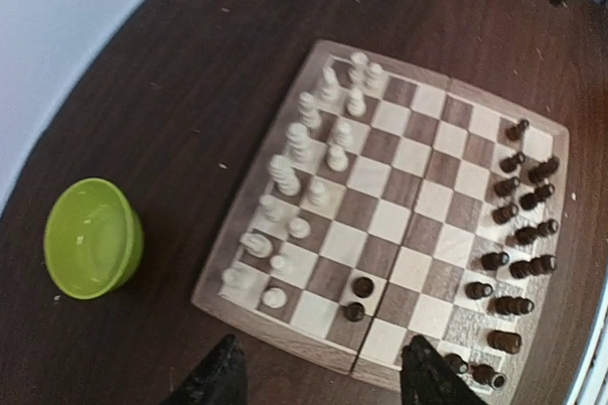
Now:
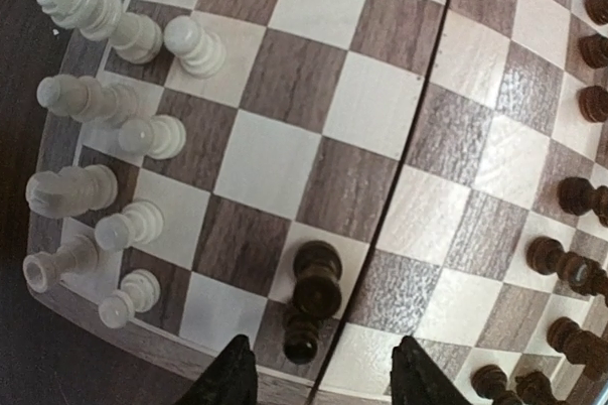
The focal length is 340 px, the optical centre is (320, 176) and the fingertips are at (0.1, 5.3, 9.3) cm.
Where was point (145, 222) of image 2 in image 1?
[283, 264]
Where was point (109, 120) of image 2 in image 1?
[271, 218]
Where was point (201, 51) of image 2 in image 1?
[319, 193]
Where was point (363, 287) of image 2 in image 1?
[383, 300]
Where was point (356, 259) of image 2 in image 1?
[381, 286]
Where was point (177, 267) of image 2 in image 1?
[296, 287]
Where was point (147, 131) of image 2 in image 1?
[291, 225]
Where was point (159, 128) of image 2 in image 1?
[297, 224]
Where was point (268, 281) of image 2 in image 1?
[339, 295]
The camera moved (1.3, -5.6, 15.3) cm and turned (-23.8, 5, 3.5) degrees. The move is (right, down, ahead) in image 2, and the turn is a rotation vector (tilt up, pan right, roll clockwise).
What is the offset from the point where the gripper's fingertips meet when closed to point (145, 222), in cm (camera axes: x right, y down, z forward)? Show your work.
Same point in image 1: (283, 264)
Lens distortion: too large to triangulate
Depth by eye ≈ 10.5 cm
Right of the camera ≈ -6.0 cm
Down from the camera ≈ 1.5 cm
From the fingertips = (right, down, depth) − fingertips = (-6.0, 1.5, 10.5) − (0.1, 5.3, 9.3) = (-6.1, -3.8, 1.2) cm
Between the fingers? no
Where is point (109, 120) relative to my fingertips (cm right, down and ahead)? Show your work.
Same point in image 1: (271, 218)
Lens distortion: too large to triangulate
Depth by eye ≈ 10.3 cm
Right of the camera ≈ -7.4 cm
Down from the camera ≈ -2.0 cm
From the fingertips = (right, down, depth) − fingertips = (-7.4, -2.0, 10.3) − (0.1, 5.3, 9.3) = (-7.5, -7.3, 1.0) cm
Between the fingers? no
